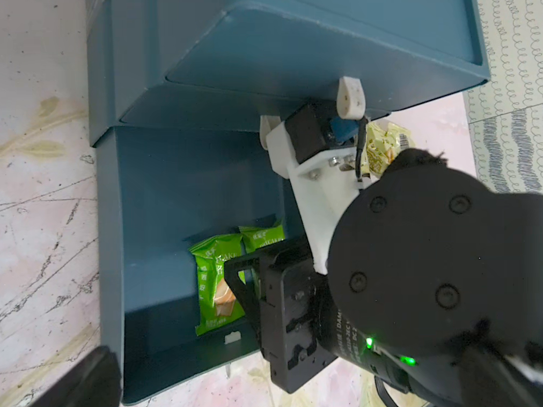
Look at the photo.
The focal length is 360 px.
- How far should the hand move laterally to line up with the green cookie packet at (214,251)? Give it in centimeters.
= 6.6 left
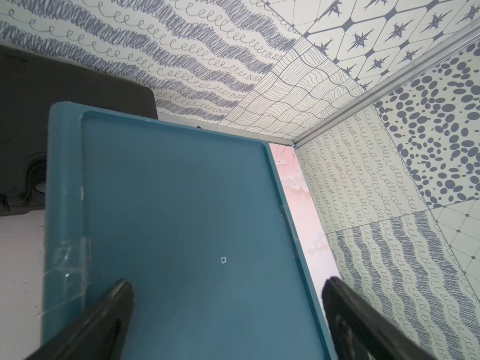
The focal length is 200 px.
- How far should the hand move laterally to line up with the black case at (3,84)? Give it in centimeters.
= 26.2 left
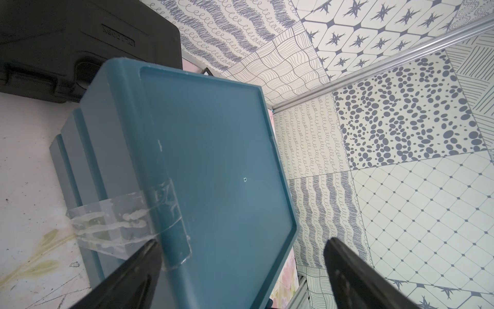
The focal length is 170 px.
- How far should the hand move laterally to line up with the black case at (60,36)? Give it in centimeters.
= 21.9 left
